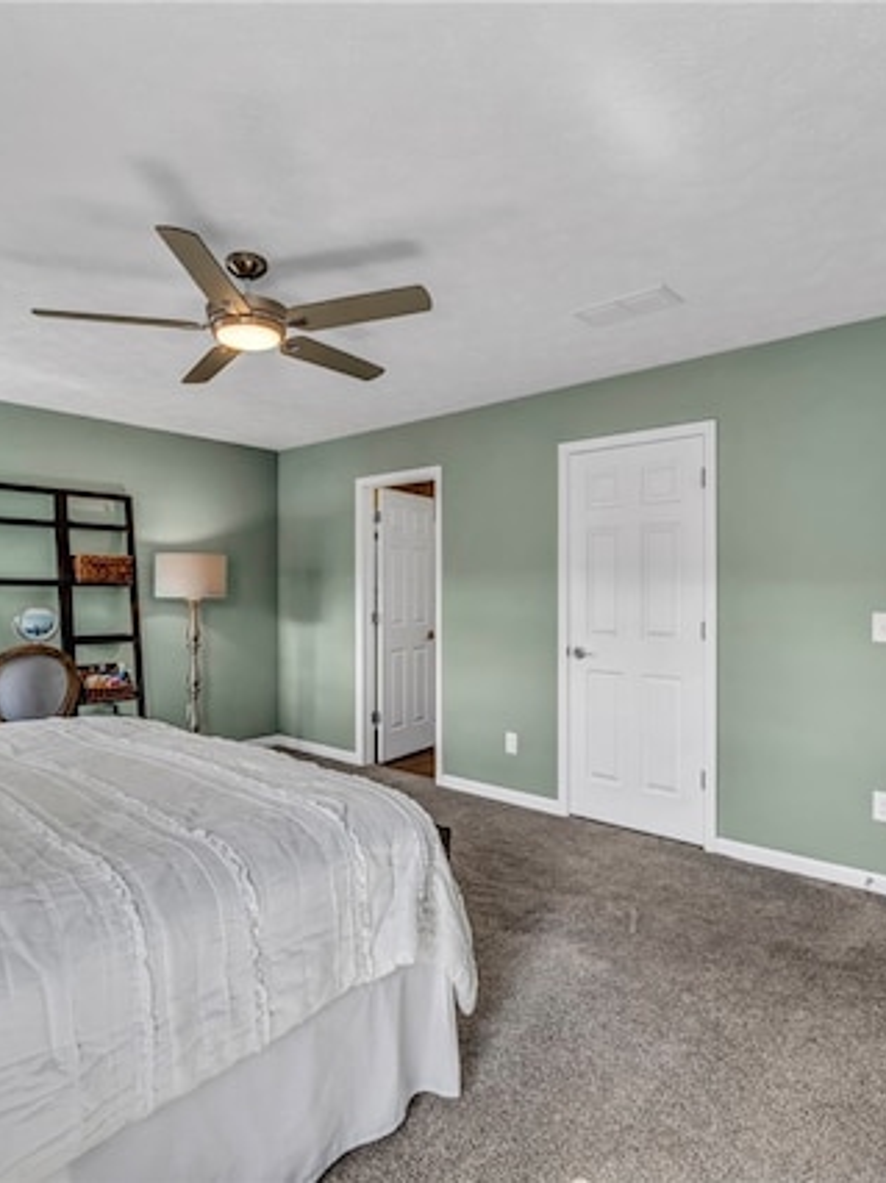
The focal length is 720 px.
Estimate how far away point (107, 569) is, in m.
4.656
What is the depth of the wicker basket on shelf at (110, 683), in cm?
449.6
